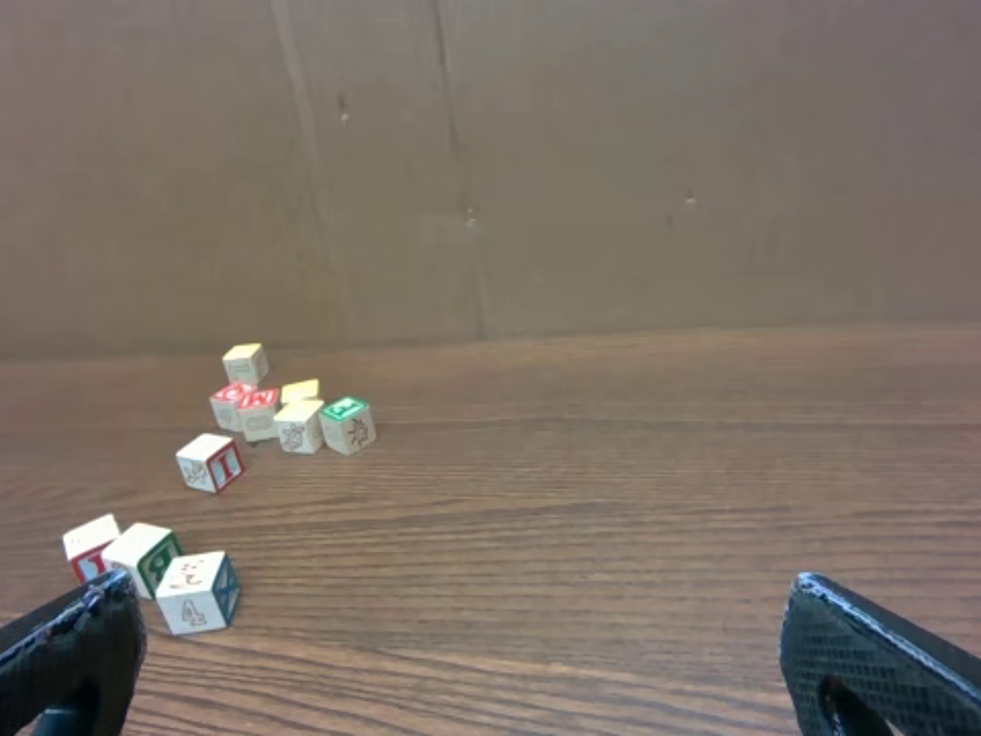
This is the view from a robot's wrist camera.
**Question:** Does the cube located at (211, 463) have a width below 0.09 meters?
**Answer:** Yes

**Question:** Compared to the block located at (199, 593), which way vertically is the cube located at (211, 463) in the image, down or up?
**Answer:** Up

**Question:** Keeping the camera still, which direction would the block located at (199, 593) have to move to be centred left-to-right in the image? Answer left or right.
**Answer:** Right

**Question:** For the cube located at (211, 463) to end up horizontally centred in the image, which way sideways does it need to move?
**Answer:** Right

